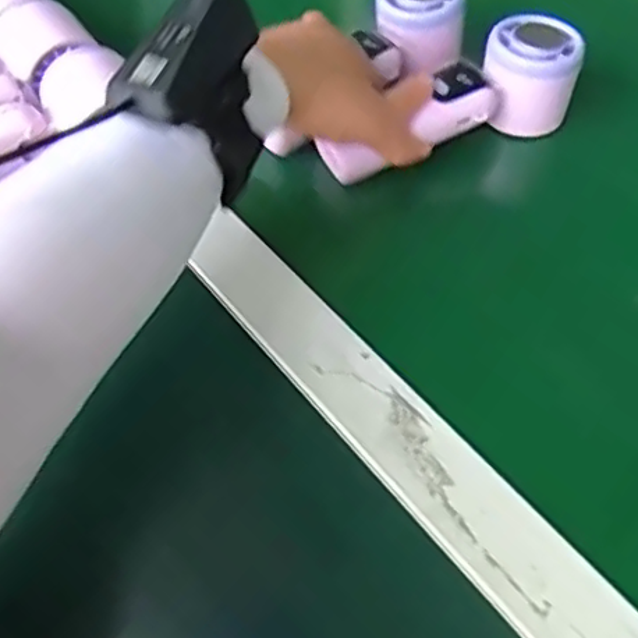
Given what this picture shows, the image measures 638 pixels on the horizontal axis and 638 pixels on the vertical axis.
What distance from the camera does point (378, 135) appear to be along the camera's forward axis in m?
0.442

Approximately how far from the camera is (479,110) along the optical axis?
464 mm

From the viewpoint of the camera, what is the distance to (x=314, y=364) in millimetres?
378

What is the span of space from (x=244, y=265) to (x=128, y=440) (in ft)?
0.362

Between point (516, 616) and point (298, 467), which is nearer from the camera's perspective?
point (516, 616)

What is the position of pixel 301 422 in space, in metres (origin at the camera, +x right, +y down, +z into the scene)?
(-0.011, 0.062, 0.494)

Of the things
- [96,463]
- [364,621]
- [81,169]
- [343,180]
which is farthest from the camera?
[364,621]

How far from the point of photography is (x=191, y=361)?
428 mm

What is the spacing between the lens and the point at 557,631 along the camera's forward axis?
0.310m

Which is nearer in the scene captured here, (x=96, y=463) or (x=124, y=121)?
(x=124, y=121)

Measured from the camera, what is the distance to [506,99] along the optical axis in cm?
47.4

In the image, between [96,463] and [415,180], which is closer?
[96,463]

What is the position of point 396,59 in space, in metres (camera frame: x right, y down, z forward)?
(0.049, -0.164, 0.500)

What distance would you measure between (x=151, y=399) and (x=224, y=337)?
1.94 inches

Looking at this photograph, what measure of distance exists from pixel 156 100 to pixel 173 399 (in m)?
0.184

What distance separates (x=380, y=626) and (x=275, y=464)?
0.138m

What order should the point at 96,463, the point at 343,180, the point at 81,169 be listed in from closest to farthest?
1. the point at 81,169
2. the point at 96,463
3. the point at 343,180

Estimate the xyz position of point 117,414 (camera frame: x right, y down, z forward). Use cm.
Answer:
(-10.2, 4.8, 41.6)

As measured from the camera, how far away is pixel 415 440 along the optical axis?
14.10 inches

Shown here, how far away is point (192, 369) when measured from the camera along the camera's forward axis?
433 millimetres

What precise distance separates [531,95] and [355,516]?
28.3cm

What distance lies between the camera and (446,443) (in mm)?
361

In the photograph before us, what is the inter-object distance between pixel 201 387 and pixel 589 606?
8.67 inches
